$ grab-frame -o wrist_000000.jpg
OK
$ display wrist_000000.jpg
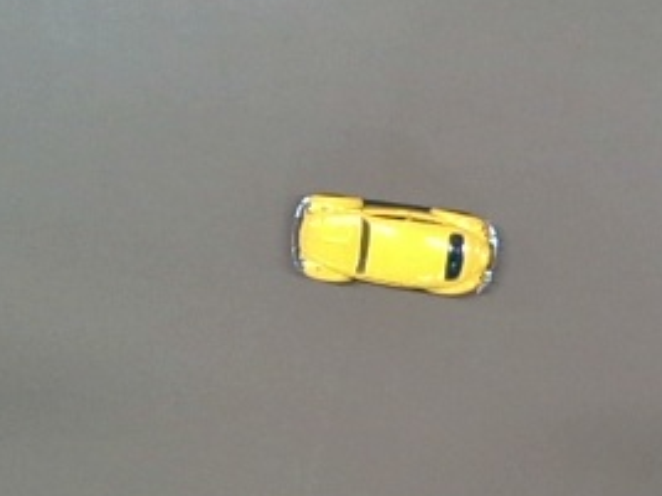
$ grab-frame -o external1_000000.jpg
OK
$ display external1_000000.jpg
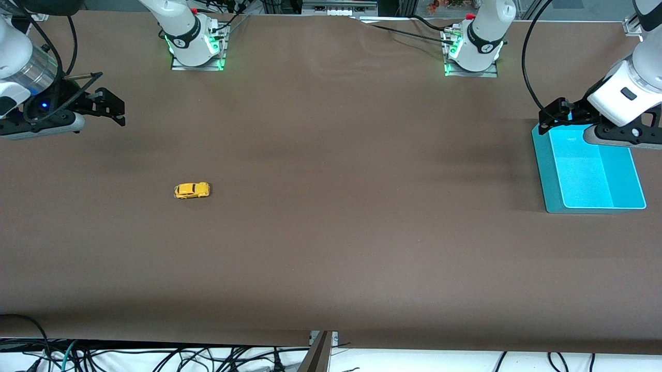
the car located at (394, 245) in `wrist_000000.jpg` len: 113 mm.
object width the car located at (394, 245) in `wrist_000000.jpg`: 45 mm.
